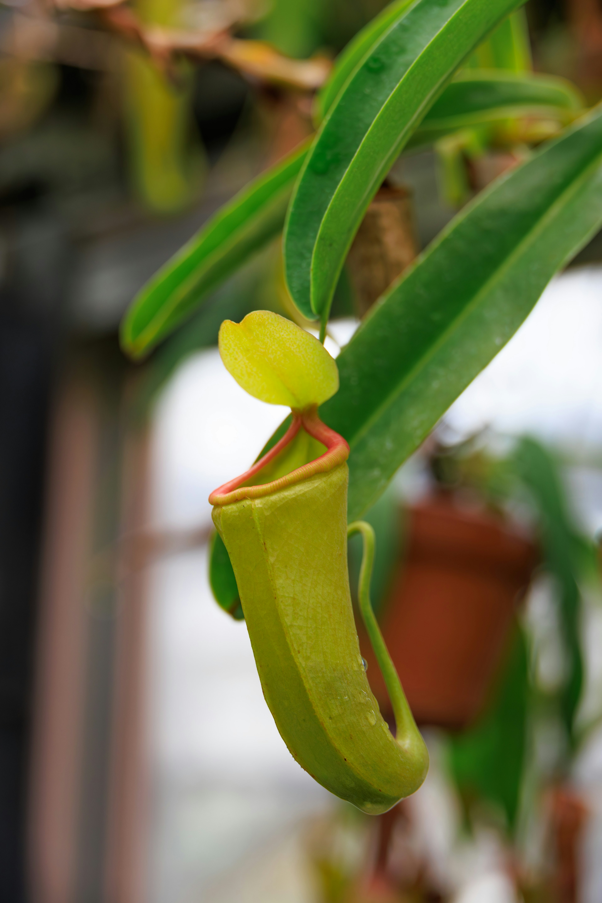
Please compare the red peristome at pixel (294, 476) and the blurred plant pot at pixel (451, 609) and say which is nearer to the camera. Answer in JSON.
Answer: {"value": "red peristome"}
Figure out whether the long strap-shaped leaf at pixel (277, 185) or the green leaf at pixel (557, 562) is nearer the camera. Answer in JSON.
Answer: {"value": "long strap-shaped leaf"}
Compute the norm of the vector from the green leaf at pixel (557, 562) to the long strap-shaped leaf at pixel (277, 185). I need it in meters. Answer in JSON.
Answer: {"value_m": 0.259}
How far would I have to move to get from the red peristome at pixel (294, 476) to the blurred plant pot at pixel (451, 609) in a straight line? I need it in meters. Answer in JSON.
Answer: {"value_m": 0.294}
